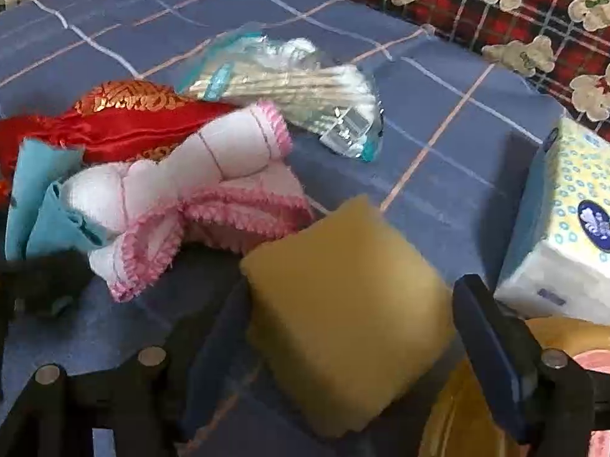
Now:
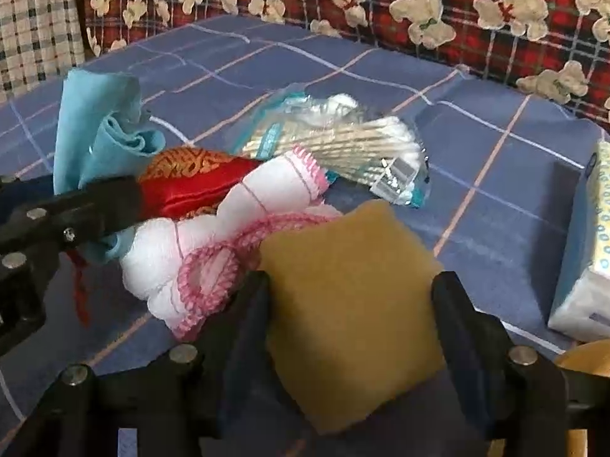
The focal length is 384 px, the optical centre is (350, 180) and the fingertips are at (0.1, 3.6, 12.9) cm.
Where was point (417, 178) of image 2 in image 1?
[370, 131]
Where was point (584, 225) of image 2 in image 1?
[539, 197]
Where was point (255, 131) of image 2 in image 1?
[204, 69]
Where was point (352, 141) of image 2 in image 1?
[306, 87]
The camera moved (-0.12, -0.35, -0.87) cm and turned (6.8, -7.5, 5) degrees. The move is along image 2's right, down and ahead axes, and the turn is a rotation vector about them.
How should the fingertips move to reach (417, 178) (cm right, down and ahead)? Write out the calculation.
Match in image 1: (370, 131)
Lens distortion: small
Corrected for the turn = (370, 131) rotated by (-6.8, 7.5, -5) degrees = (418, 173)
Parallax in y = 173 - 178 = -5 px, too small to triangulate
Depth by eye: about 21.9 cm
Right of the camera = (x - centre x) * depth / focal length = (417 - 350) * 21.9 / 384 = 3.8 cm
Down from the camera = (y - centre y) * depth / focal length = (178 - 180) * 21.9 / 384 = -0.1 cm
From the fingertips = (right, down, depth) - fingertips = (3.8, -0.1, 21.9) - (0.1, 3.6, 12.9) = (3.7, -3.7, 9.0) cm
Would closing now pinch that exact spot? no
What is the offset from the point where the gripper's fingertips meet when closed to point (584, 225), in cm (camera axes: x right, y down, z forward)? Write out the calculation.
Match in image 1: (539, 197)
Lens distortion: too large to triangulate
Depth by eye: about 17.4 cm
Right of the camera: about 12.3 cm
Down from the camera: about 2.3 cm
From the fingertips = (right, down, depth) - fingertips = (12.3, 2.3, 17.4) - (0.1, 3.6, 12.9) = (12.2, -1.3, 4.5) cm
Would closing now pinch that exact spot? no
